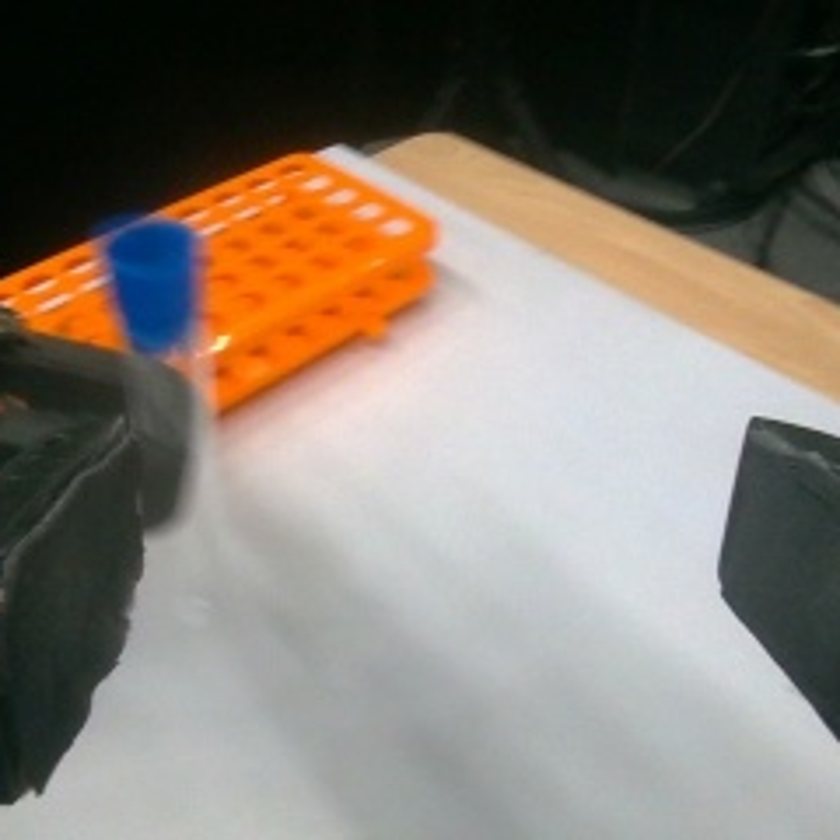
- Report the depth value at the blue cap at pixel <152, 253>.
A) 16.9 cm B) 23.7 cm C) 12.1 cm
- C)
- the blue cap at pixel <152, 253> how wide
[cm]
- 1.3 cm
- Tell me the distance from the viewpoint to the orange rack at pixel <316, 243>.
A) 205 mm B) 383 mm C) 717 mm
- B)
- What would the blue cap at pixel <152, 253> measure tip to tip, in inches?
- 0.9 in
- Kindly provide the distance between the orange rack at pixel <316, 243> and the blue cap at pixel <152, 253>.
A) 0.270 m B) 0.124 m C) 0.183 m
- A)
